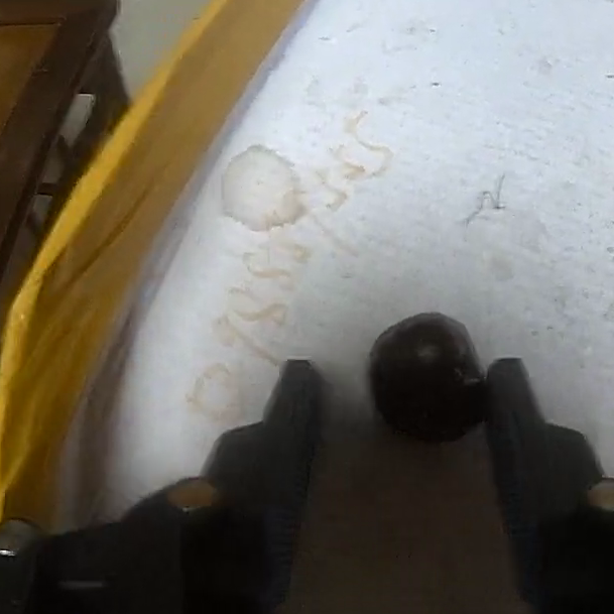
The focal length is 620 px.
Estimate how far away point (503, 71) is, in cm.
19.0
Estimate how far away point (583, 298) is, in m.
0.151
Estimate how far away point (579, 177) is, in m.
0.172
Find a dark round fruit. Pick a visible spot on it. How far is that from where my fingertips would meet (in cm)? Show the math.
Where the fingertips would meet: pixel (397, 377), depth ≈ 13.1 cm
Dark round fruit: pixel (427, 388), depth ≈ 11.8 cm
Forward = object depth - fingertip depth = 11.8 - 13.1 = -1.3 cm
Right of the fingertips ≈ 0.6 cm
Down from the fingertips ≈ -0.1 cm
Distance = sqrt(forward^2 + right^2 + down^2) = sqrt((-1.3)^2 + 0.6^2 + (-0.1)^2) = 1.4 cm
